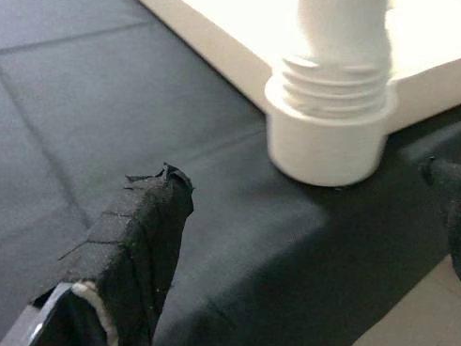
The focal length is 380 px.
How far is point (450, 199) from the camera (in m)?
0.092
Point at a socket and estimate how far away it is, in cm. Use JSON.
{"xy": [334, 97], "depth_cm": 14.3}
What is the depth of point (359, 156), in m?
0.162
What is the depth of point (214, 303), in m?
0.128
